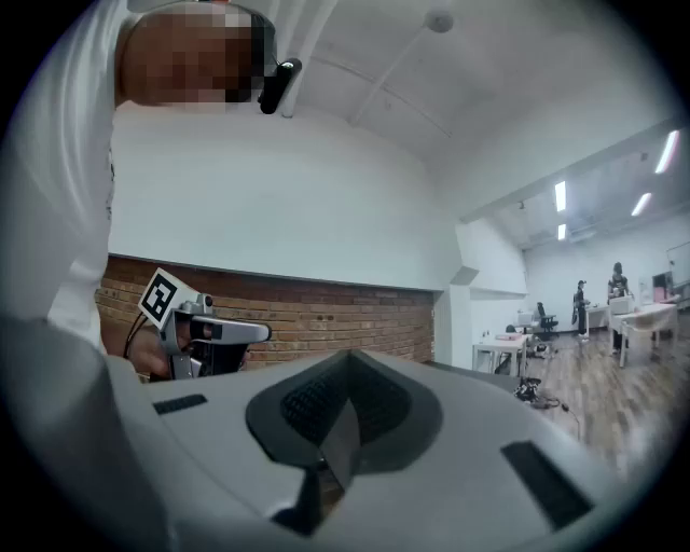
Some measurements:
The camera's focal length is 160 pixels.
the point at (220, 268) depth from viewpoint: 702 mm
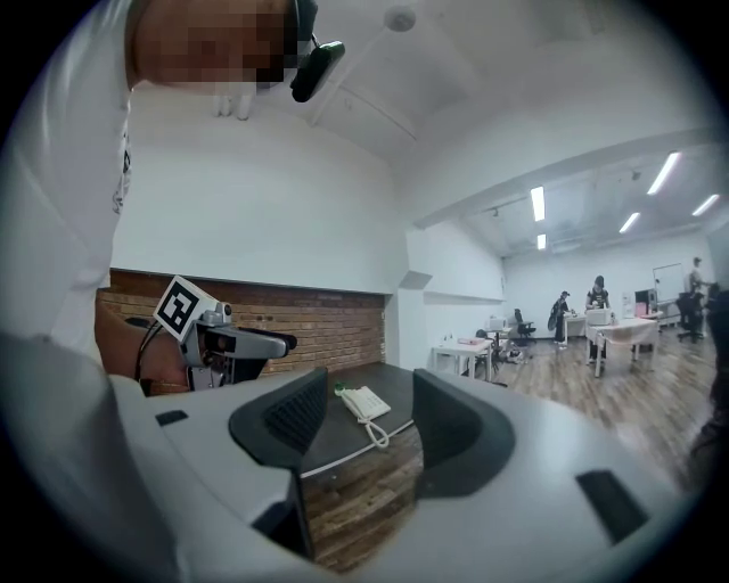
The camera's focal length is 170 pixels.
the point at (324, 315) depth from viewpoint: 1348 mm
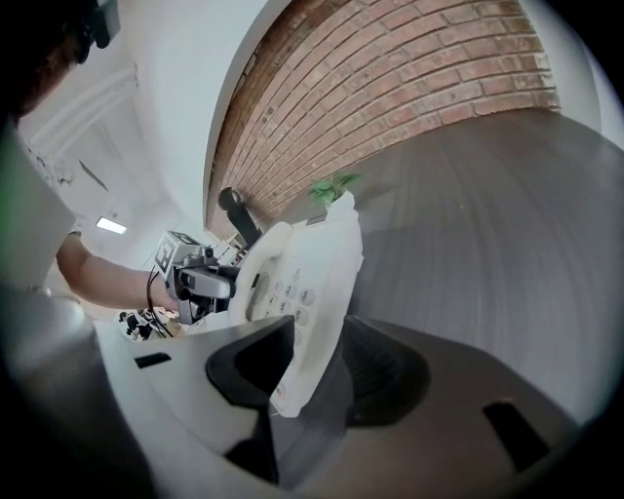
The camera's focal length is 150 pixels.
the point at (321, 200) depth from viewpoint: 283 mm
